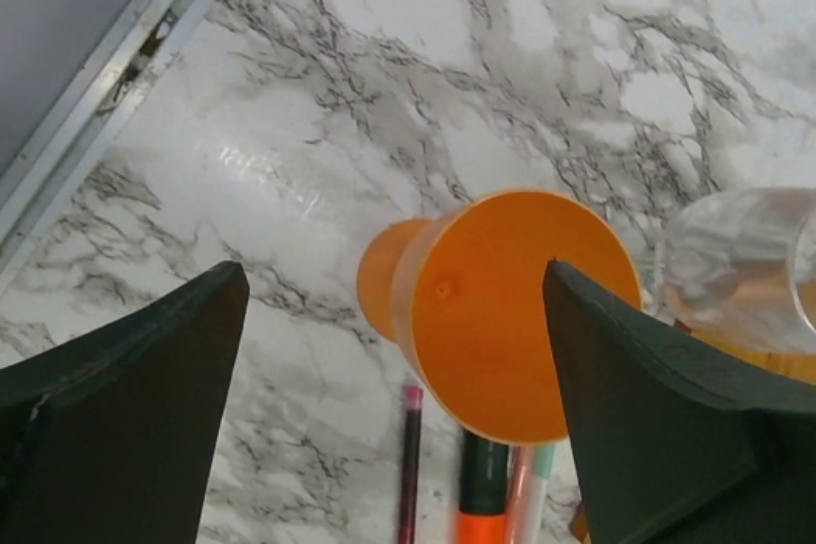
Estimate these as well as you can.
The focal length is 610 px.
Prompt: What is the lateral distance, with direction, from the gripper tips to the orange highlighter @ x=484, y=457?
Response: Right: 4.2 centimetres

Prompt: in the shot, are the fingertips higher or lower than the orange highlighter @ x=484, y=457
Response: Higher

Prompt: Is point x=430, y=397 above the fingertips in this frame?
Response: No

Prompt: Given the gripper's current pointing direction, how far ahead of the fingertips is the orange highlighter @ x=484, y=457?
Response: 2.7 centimetres

